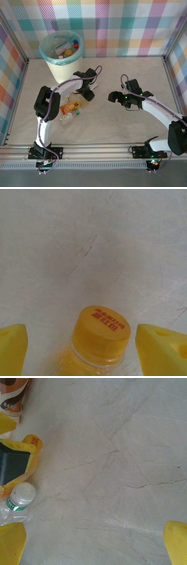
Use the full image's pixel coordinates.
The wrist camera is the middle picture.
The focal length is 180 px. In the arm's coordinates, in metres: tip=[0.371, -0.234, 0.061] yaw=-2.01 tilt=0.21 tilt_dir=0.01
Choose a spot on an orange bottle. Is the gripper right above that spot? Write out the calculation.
Orange bottle: at (102, 328)
Spot straight below the gripper: (81, 333)
Gap right in the picture: about 0.011 m
Gap up in the picture: about 0.002 m
Picture right, in the arm's axes = (cos(yaw), sin(yaw)) = (cos(-2.01), sin(-2.01)) = (-0.425, -0.905)
Picture up, in the arm's axes = (-sin(yaw), cos(yaw)) = (0.905, -0.425)
Move = gap right * picture right + gap up * picture up = 0.011 * (-0.425, -0.905) + 0.002 * (0.905, -0.425) = (-0.003, -0.011) m
Goal = tip + move = (0.371, -0.234) + (-0.003, -0.011) = (0.368, -0.245) m
Distance to move = sqrt((-0.003)^2 + (-0.011)^2) = 0.011 m
Lined up (within 0.02 m)? 0.011 < 0.02, so yes
